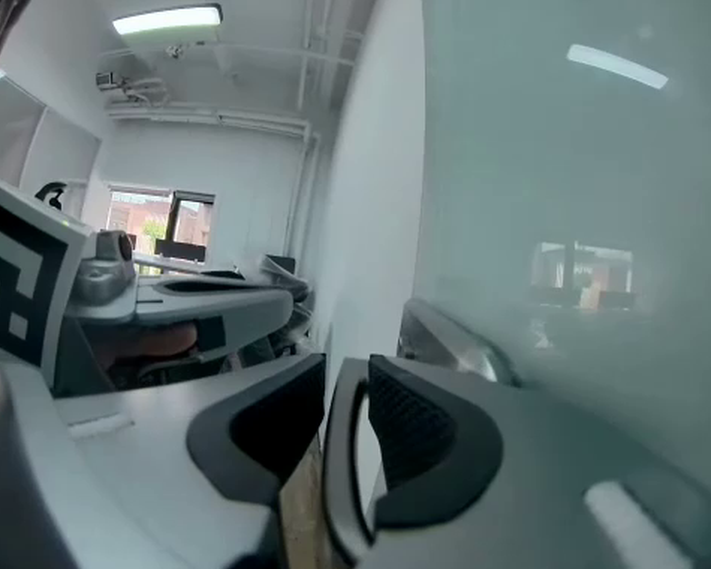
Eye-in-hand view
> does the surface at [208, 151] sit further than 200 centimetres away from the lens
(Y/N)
Y.
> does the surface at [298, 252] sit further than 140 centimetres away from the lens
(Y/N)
Y.
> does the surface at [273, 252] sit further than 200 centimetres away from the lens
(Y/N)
Y.
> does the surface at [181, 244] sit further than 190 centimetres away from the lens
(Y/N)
Y.
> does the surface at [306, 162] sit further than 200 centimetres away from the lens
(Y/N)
Y.
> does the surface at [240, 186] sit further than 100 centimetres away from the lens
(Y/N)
Y.
